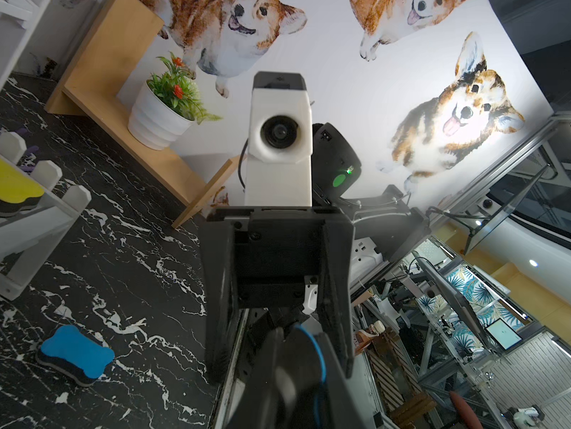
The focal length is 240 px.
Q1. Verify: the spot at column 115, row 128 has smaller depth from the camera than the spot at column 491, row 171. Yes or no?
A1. Yes

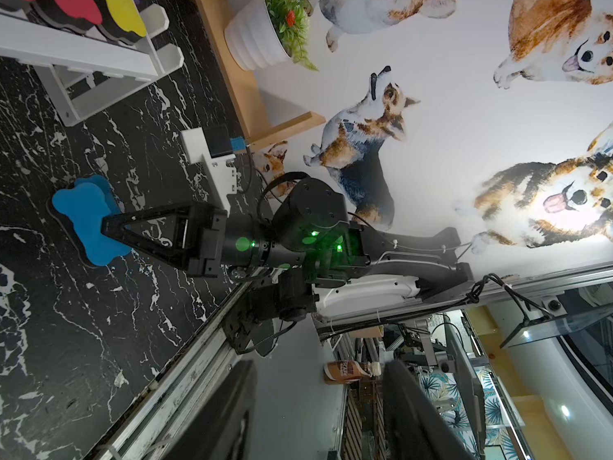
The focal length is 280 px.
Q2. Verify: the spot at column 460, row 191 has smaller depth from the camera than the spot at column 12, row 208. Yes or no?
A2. No

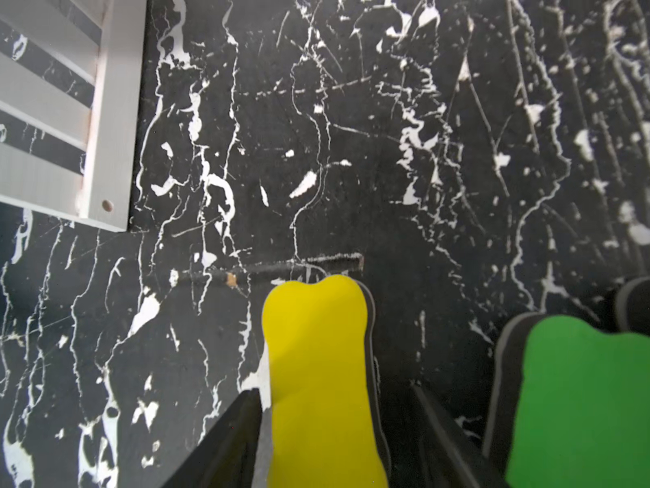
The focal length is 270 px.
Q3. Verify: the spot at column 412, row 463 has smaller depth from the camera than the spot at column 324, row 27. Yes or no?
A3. Yes

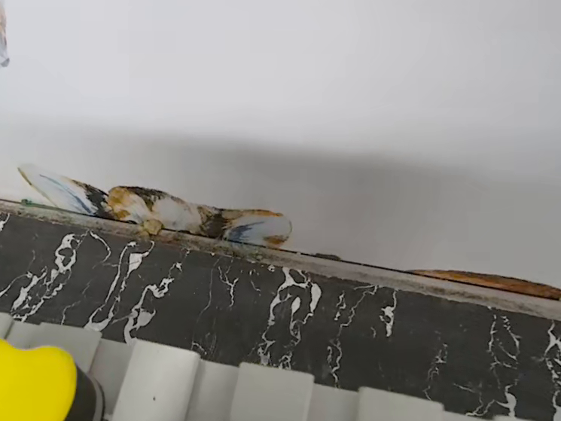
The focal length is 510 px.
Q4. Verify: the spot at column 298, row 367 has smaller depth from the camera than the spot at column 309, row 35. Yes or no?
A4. No

